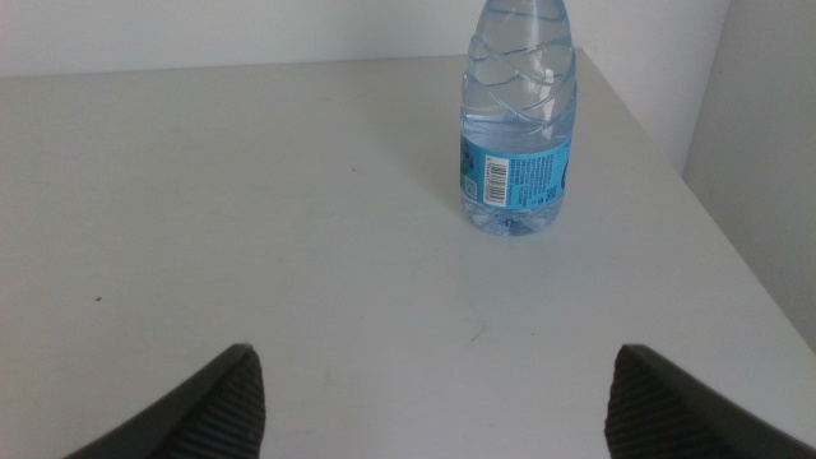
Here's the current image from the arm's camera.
(1) For the tool to point directly at the bottle, does it move up or down in the camera picture?
Solution: up
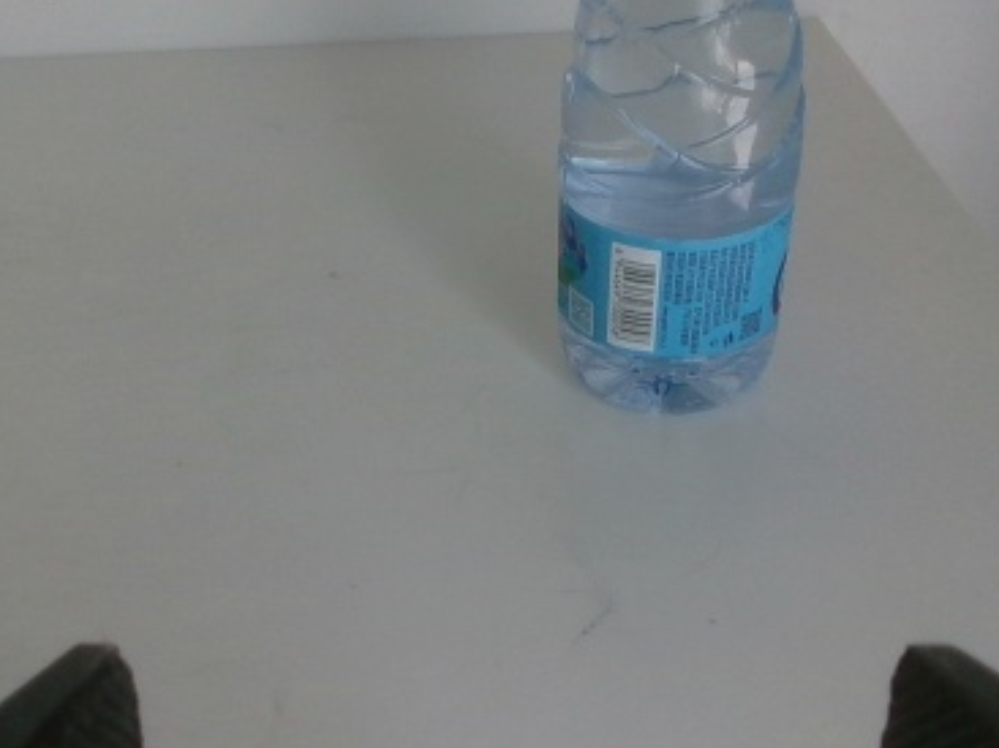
(2) For the tool to point directly at the bottle, does it move up or down in the camera picture?
Solution: up
